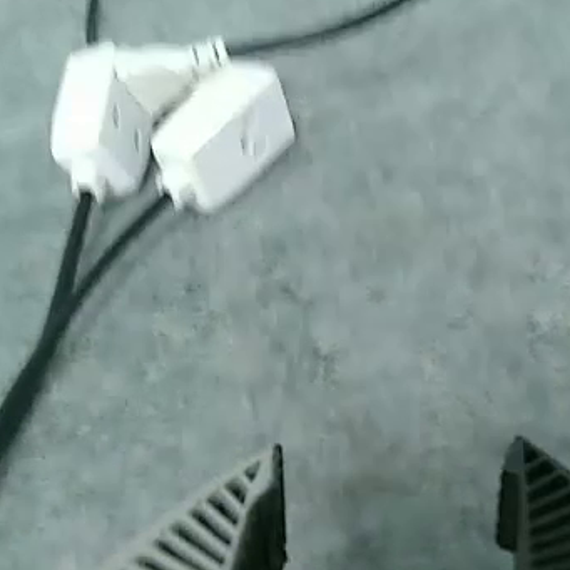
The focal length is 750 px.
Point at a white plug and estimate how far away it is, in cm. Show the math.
Pixel: (226, 134)
Edge pixels: (187, 98), (260, 174)
Size in the image = √((260 - 187)² + (174 - 98)²) = 105 px
Physical size ≈ 3.4 cm
Distance from the camera = focal length × physical size / size in the image = 750 × 3.4 / 105 = 24.3 cm
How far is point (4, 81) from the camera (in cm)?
32.1
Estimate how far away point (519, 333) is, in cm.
22.1
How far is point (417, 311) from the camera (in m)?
0.23
